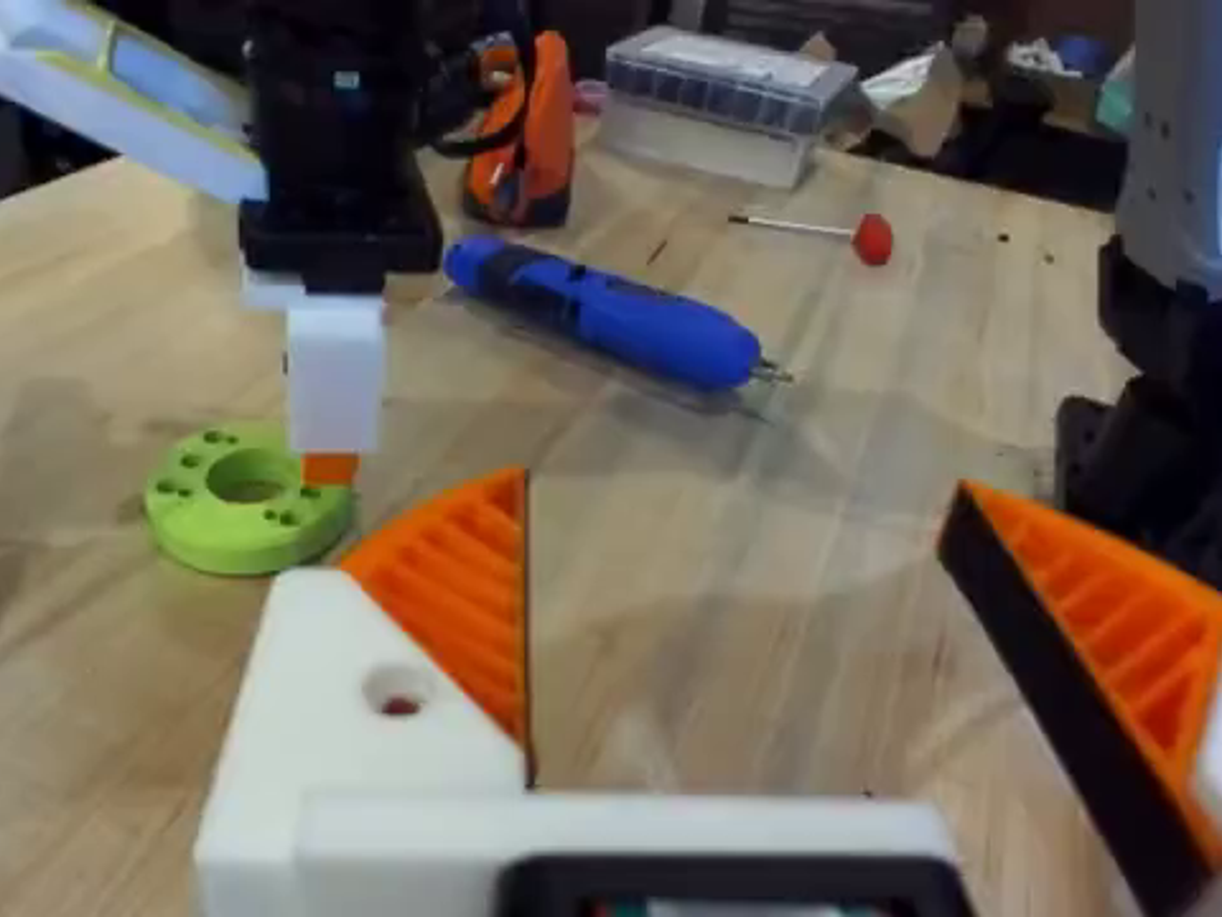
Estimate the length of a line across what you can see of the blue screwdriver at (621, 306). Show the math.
Actual span ≈ 4.4 cm
Opposite edges: (606, 353), (630, 280)
Span in the image = √((630 - 606)² + (353 - 280)²) = 77 px
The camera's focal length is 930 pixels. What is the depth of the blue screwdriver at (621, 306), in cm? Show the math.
Distance = focal length × actual span / span in the image = 930 × 4.4 / 77 = 53.1 cm
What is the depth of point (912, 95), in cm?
143.0
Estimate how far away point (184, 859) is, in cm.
29.0
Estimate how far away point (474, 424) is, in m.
0.490
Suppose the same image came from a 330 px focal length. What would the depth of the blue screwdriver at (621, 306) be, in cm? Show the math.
Distance = focal length × actual span / span in the image = 330 × 4.4 / 77 = 18.9 cm
